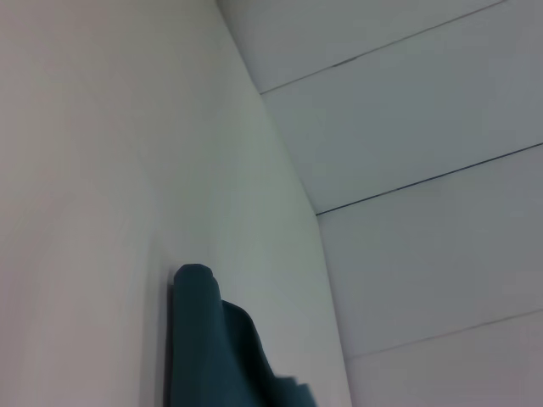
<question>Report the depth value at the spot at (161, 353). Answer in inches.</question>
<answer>12.8in</answer>
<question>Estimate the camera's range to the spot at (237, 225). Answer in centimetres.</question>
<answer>57.9cm</answer>
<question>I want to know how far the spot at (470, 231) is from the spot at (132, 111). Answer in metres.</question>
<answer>0.860m</answer>
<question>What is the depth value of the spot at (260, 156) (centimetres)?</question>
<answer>83.4cm</answer>
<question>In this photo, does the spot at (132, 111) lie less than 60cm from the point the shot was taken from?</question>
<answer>yes</answer>
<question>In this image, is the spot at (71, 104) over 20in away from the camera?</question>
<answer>no</answer>
